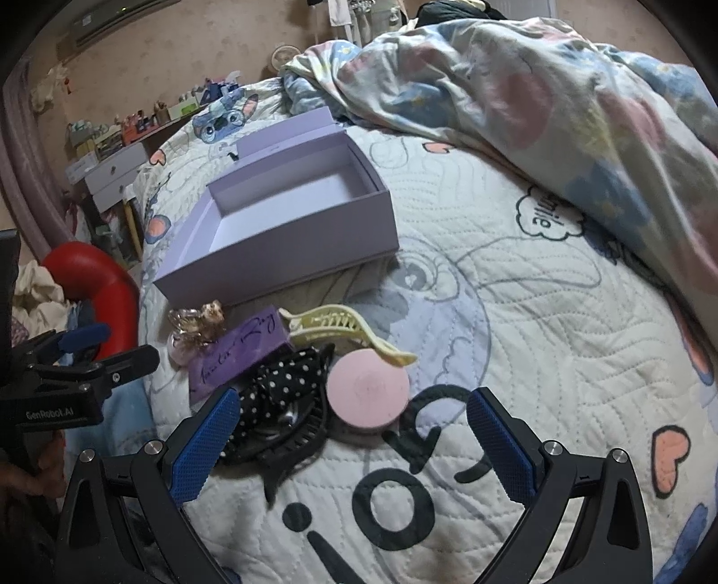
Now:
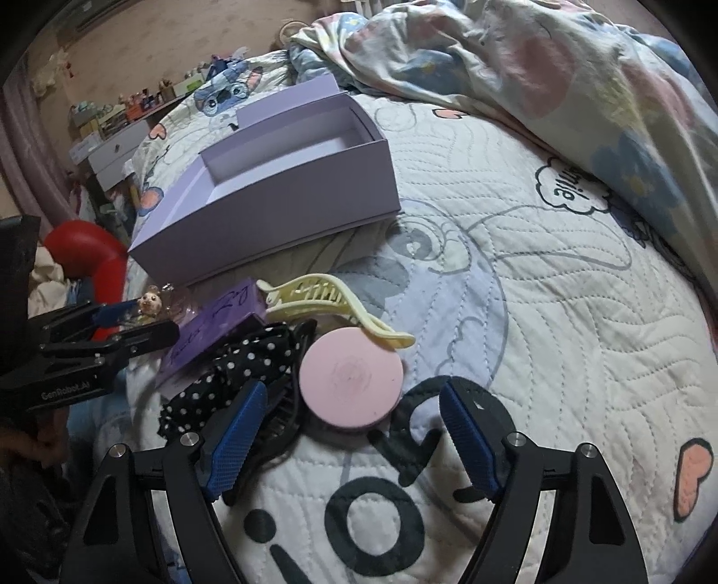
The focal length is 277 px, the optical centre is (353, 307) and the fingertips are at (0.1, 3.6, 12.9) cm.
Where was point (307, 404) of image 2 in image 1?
[335, 412]
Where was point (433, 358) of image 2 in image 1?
[431, 371]
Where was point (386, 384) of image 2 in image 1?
[396, 393]
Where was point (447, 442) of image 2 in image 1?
[446, 436]
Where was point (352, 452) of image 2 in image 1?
[370, 449]
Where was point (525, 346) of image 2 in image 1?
[506, 357]
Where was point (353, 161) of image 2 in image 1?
[360, 210]
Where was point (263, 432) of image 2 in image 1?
[297, 437]
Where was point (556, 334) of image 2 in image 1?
[532, 346]
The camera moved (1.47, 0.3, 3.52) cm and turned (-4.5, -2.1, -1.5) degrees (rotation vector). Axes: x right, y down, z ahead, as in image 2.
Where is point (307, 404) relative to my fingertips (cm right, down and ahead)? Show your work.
Same point in image 1: (335, 412)
Lens distortion: small
Without the rotation = (335, 412) rotated by (4.5, 2.1, 1.5) degrees = (343, 387)
Shift in x = 343 - 307 = 36 px
Pixels from centre = 343 - 353 = -10 px
Depth = (focal length * move right - pixels from centre * move ahead) / shift = (277 * 1.47 - (-10) * 3.52) / 36 = (407.19 - (-35.2)) / 36 = 442.39 / 36 = 12.3 cm
Right of the camera ≈ -2.2 cm
Down from the camera ≈ 4.5 cm
From the fingertips = (right, down, depth) - fingertips = (-2.2, 4.5, 12.3) - (0.1, 3.6, 12.9) = (-2.3, 0.9, -0.6) cm
Between the fingers? maybe
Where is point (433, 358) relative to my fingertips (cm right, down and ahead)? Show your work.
Same point in image 1: (431, 371)
Lens distortion: small
Without the rotation = (431, 371) rotated by (4.5, 2.1, 1.5) degrees = (439, 351)
Shift in y = 351 - 358 = -7 px, too small to triangulate
Estimated depth ≈ 14.5 cm
Right of the camera ≈ 4.4 cm
Down from the camera ≈ 2.8 cm
From the fingertips = (right, down, depth) - fingertips = (4.4, 2.8, 14.5) - (0.1, 3.6, 12.9) = (4.3, -0.8, 1.6) cm
Between the fingers? no
